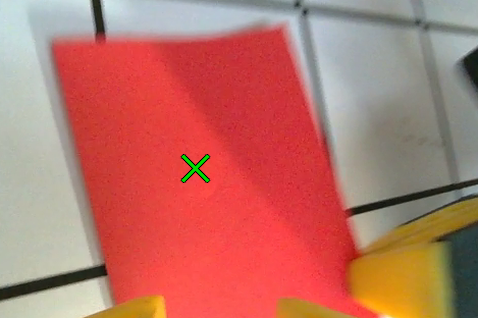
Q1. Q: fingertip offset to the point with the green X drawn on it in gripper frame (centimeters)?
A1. 0.9 cm to the left, 0.6 cm up, 6.7 cm forward

